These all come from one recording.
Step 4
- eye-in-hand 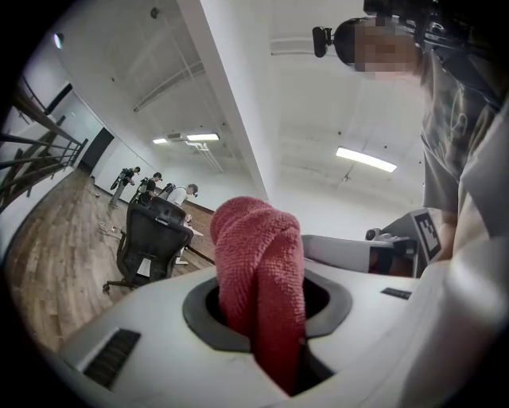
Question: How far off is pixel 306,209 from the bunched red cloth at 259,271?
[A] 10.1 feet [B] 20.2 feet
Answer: A

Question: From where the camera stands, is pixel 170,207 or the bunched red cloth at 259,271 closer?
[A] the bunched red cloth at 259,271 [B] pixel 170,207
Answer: A

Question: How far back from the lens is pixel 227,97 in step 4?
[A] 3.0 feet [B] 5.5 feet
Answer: A

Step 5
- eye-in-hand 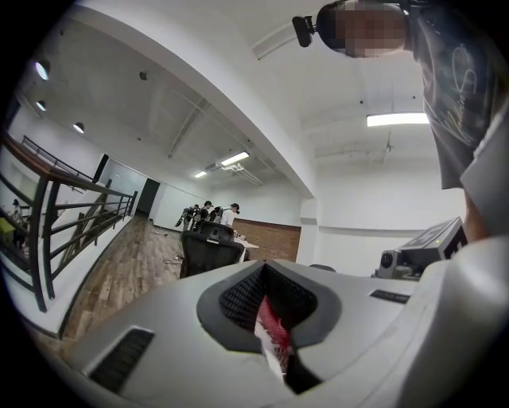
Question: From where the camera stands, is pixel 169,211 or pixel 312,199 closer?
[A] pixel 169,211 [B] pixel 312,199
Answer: B

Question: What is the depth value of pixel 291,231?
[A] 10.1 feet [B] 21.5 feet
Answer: A

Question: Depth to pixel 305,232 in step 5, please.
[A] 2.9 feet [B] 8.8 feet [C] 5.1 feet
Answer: B

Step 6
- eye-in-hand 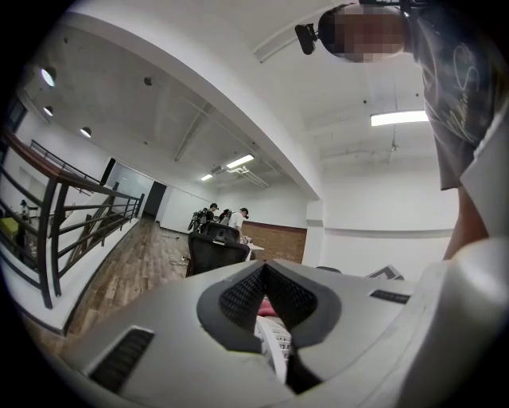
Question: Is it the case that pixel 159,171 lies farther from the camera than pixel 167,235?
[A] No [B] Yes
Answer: B

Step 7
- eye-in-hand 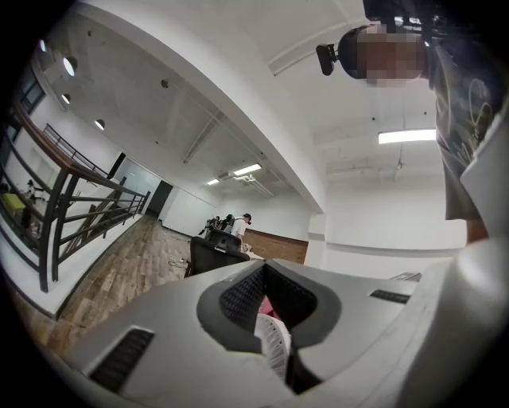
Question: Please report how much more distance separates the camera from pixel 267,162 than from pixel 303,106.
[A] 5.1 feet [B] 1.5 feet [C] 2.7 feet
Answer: A

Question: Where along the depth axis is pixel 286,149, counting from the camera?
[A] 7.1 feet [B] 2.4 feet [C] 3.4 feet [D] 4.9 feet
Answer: D

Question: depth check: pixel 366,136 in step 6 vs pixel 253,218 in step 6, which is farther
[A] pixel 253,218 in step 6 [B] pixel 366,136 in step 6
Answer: A

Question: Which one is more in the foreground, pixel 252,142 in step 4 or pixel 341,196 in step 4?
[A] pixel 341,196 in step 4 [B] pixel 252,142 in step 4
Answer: B

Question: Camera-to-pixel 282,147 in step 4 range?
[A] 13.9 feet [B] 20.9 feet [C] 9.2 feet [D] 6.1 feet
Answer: C

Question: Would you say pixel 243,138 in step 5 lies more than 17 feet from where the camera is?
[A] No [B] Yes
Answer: A

